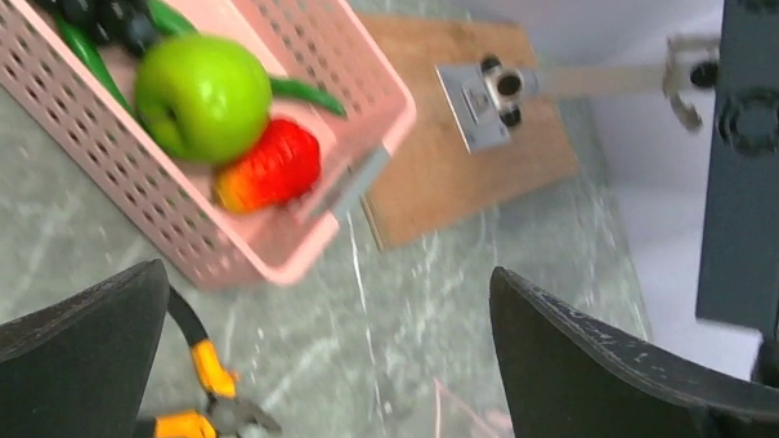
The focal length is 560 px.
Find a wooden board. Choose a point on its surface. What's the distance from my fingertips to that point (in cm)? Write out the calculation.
Where the fingertips would meet: pixel (327, 277), depth ≈ 14.9 cm
Wooden board: pixel (441, 182), depth ≈ 54.7 cm
Ahead = object depth - fingertip depth = 54.7 - 14.9 = 39.8 cm
Right of the fingertips ≈ 9.5 cm
Down from the fingertips ≈ -4.7 cm
Total distance = √(ahead² + right² + down²) = √(39.8² + 9.5² + (-4.7)²) = 41.2 cm
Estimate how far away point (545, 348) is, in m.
0.10
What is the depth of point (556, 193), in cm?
74.4
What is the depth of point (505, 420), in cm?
52.9
